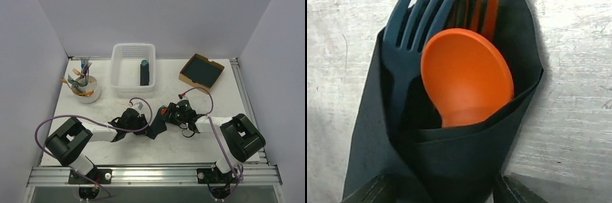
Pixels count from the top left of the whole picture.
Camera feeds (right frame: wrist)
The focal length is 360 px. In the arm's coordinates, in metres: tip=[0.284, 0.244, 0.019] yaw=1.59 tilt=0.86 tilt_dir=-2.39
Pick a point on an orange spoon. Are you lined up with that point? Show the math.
Orange spoon: pixel (466, 77)
Where the gripper would land if lowered vertically: (439, 179)
Error right in the picture ≈ 0.011 m
Error up in the picture ≈ 0.043 m
Picture right, in the arm's axes = (cos(yaw), sin(yaw)) = (cos(1.59), sin(1.59)) = (-0.019, 1.000)
Picture up, in the arm's axes = (-sin(yaw), cos(yaw)) = (-1.000, -0.019)
Move = error right × picture right + error up × picture up = 0.011 × (-0.019, 1.000) + 0.043 × (-1.000, -0.019) = (-0.043, 0.010) m
Goal = tip + move = (0.284, 0.244) + (-0.043, 0.010) = (0.241, 0.254) m
Length of the move = √((-0.043)² + 0.010²) = 0.044 m
Lined up (within 0.02 m)? 0.044 ≥ 0.02, so no
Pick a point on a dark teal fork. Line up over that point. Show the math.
Dark teal fork: pixel (418, 8)
Where the gripper would land if lowered vertically: (439, 179)
Error right in the picture ≈ -0.010 m
Error up in the picture ≈ 0.067 m
Picture right, in the arm's axes = (cos(yaw), sin(yaw)) = (cos(1.59), sin(1.59)) = (-0.019, 1.000)
Picture up, in the arm's axes = (-sin(yaw), cos(yaw)) = (-1.000, -0.019)
Move = error right × picture right + error up × picture up = -0.010 × (-0.019, 1.000) + 0.067 × (-1.000, -0.019) = (-0.067, -0.011) m
Goal = tip + move = (0.284, 0.244) + (-0.067, -0.011) = (0.217, 0.233) m
Length of the move = √((-0.067)² + (-0.011)²) = 0.068 m
Lined up to begin with (within 0.02 m)? 0.068 ≥ 0.02, so no
